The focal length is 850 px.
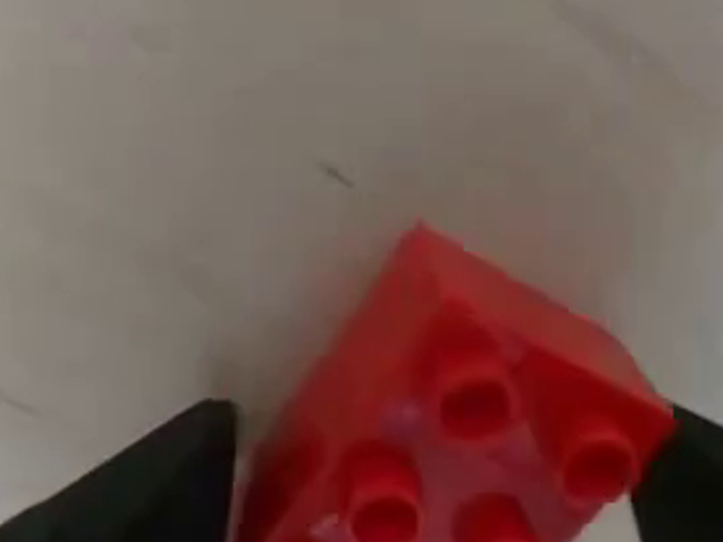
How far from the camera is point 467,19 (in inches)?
3.38

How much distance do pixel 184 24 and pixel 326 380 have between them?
0.040 metres

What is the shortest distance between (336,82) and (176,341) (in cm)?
3.5

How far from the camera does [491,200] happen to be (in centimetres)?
9.4

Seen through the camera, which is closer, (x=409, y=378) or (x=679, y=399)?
(x=409, y=378)

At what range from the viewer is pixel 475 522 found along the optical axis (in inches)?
3.20

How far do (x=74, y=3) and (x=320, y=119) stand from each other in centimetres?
2.7

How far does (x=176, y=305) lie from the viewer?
9.5 cm

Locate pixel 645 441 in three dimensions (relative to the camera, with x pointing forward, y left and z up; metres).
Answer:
(0.083, -0.028, -0.017)

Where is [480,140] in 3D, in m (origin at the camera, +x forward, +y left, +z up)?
(0.091, -0.013, 0.014)

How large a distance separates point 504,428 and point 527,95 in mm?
36

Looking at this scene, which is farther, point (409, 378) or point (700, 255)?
point (700, 255)

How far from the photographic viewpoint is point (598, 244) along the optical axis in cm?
9.8

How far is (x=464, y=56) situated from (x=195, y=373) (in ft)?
0.154

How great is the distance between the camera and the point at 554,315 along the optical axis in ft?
0.298

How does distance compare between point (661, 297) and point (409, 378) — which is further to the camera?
point (661, 297)

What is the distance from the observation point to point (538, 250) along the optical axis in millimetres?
97

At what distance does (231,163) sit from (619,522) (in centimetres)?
7.2

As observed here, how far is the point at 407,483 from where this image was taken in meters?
0.078

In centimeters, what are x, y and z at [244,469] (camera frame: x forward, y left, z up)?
(10.4, 1.5, -2.5)

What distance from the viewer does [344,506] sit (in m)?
0.078
